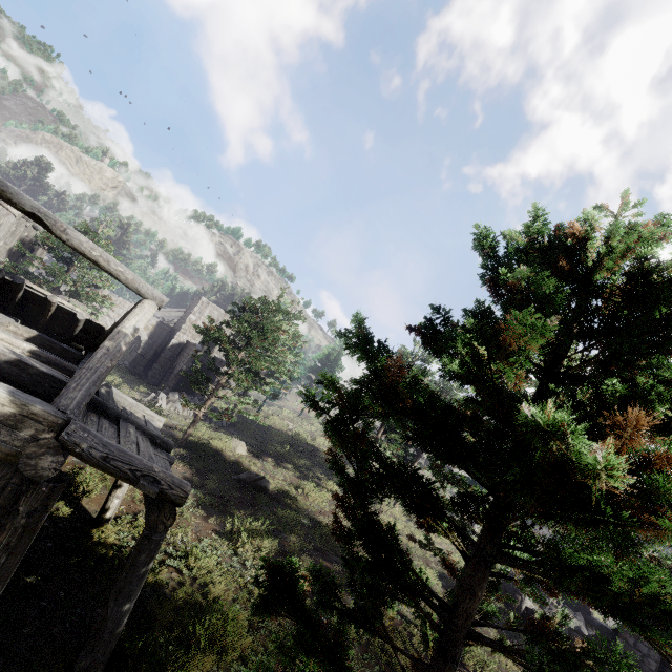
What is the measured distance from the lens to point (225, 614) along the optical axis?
297 inches

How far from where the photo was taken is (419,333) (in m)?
6.39

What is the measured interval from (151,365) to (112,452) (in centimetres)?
3182

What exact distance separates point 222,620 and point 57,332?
10870 mm

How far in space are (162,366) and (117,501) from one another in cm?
2549

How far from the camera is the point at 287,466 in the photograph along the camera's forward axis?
22672mm

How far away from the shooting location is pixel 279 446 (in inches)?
1049

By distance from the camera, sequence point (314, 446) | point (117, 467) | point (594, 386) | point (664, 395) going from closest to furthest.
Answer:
point (664, 395), point (594, 386), point (117, 467), point (314, 446)

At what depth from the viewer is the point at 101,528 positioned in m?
9.28

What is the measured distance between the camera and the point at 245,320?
60.6 ft

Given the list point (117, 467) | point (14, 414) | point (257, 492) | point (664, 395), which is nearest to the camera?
point (664, 395)

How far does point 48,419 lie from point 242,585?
7.55 meters

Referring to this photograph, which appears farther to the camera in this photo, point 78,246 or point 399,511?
point 399,511

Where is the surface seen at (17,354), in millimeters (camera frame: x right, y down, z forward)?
(-6521, 376, 6875)

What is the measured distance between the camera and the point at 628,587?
3412mm

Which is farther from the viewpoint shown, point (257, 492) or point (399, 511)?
point (399, 511)

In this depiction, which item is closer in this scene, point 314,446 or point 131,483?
point 131,483

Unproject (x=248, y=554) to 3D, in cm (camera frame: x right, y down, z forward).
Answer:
(-294, 735, 1128)

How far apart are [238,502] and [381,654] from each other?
7.84 meters

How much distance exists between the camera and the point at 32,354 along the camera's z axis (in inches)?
329

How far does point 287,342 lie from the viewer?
19516mm

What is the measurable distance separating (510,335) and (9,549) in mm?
7322

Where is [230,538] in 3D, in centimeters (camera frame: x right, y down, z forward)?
(-379, 726, 1207)
